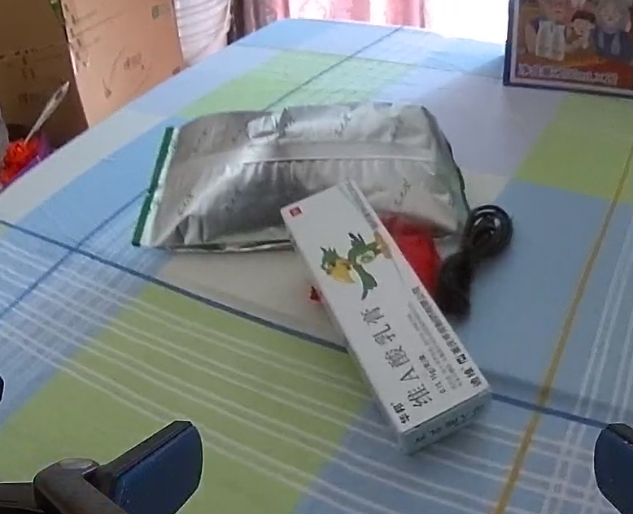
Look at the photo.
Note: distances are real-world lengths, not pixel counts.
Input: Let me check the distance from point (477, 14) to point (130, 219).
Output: Approximately 53.1 inches
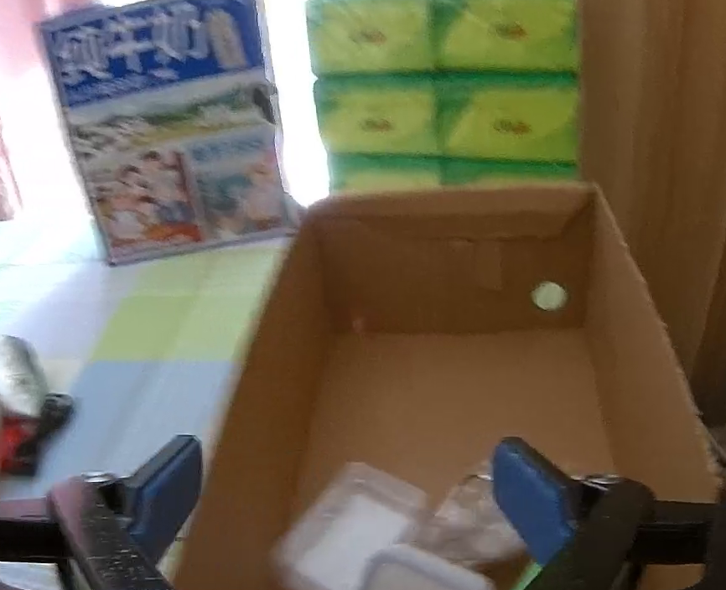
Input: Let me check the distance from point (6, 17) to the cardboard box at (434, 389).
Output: Approximately 62.1 inches
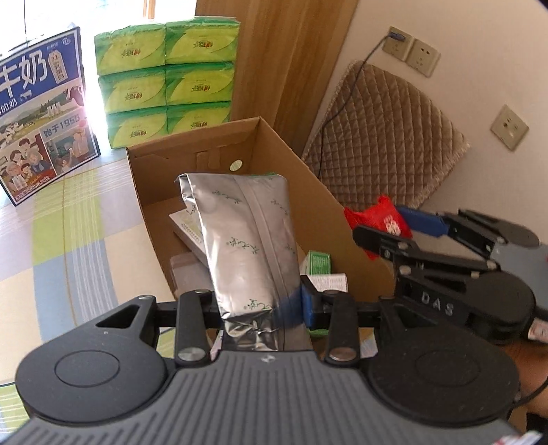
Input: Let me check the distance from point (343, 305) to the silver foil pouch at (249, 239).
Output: Approximately 2.0 inches
